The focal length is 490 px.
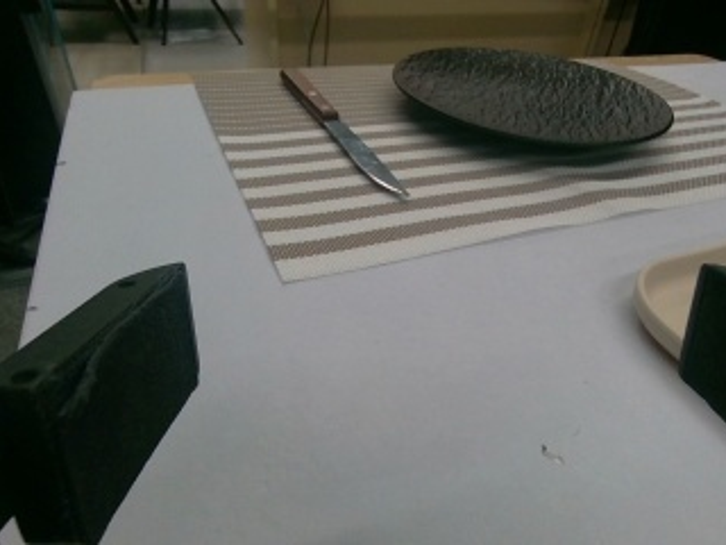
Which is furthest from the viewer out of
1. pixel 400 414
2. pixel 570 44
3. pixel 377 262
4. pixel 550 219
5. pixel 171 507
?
pixel 570 44

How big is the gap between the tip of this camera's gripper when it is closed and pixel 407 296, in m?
0.095

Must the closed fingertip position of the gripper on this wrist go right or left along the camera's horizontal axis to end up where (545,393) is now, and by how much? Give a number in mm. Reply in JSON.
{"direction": "right", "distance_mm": 48}

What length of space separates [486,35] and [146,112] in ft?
5.451

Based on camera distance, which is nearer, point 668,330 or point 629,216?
point 668,330

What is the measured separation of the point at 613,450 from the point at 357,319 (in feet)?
0.326

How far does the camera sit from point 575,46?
1.831 m

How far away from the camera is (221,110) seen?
34.9cm

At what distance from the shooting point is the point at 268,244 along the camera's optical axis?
0.747 feet

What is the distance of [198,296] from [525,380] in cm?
12.9

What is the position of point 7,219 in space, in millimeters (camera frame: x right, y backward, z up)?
(-837, -1196, 126)

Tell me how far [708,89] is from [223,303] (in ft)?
1.776

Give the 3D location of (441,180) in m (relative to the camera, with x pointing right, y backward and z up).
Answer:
(0.046, -0.287, 0.054)

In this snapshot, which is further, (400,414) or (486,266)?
(486,266)

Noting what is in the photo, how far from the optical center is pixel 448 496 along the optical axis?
0.138 m

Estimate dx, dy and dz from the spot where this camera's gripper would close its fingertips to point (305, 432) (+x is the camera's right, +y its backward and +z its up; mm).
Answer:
(-33, -42, -47)

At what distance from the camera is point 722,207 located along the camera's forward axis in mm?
287

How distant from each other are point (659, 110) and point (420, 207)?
0.224 m

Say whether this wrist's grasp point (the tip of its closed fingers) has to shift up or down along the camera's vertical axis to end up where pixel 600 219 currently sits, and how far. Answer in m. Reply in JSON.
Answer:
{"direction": "up", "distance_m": 0.031}

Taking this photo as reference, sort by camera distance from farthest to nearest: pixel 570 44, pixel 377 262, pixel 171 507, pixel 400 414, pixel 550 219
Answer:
1. pixel 570 44
2. pixel 550 219
3. pixel 377 262
4. pixel 400 414
5. pixel 171 507

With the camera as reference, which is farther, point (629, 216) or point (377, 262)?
point (629, 216)

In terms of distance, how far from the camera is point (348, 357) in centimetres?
17.8

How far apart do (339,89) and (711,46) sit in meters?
1.270

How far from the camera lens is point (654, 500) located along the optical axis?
0.458 feet

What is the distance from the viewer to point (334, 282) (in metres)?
0.210

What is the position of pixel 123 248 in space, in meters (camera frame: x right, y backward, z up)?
(-0.105, -0.221, 0.011)

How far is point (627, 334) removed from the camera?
193mm
